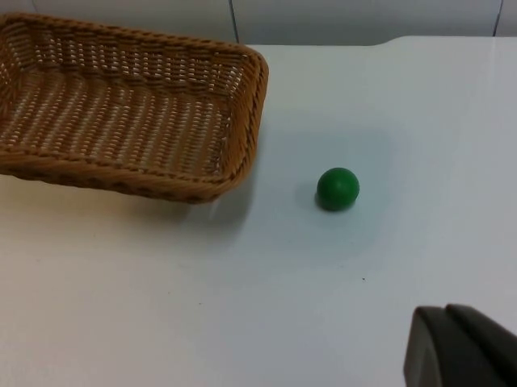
Q1. Which is closer: the ball @ (338, 189), the basket @ (122, 113)?
A1. The ball is in front.

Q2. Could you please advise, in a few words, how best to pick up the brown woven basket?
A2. Grip its rim gently.

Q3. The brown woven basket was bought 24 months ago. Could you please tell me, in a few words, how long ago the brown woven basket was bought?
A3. 24 months ago

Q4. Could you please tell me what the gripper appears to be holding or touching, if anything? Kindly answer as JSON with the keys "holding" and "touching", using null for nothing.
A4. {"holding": null, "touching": null}

Q5. Is the ball @ (338, 189) small enough across to fit a 26 mm opening?
A5. No

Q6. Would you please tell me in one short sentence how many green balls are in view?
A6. There is one green ball in view.

